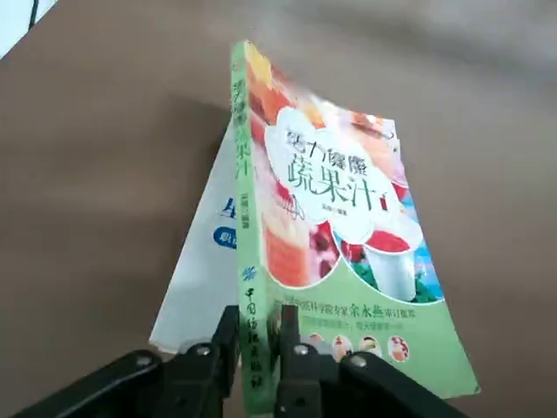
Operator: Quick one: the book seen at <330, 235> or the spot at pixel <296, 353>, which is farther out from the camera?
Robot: The more distant is the book seen at <330, 235>.
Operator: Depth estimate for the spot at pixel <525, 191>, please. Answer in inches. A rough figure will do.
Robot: 17 in or so.
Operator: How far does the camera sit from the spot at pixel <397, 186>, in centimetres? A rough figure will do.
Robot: I'd estimate 30 cm.
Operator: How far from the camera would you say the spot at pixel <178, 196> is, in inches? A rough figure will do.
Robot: It's roughly 12 in from the lens.
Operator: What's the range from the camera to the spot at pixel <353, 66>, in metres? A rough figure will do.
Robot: About 0.49 m.
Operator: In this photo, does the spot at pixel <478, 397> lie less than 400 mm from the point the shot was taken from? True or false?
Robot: True.
